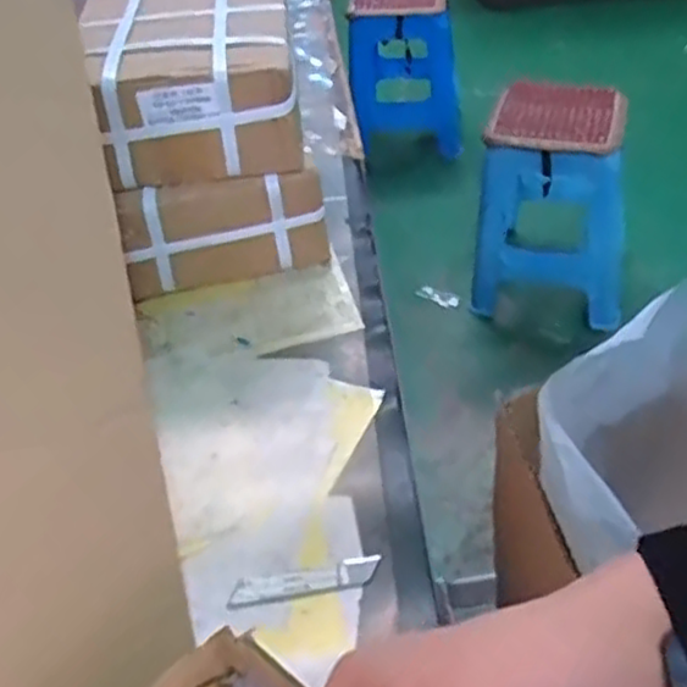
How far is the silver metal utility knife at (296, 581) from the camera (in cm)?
59.8
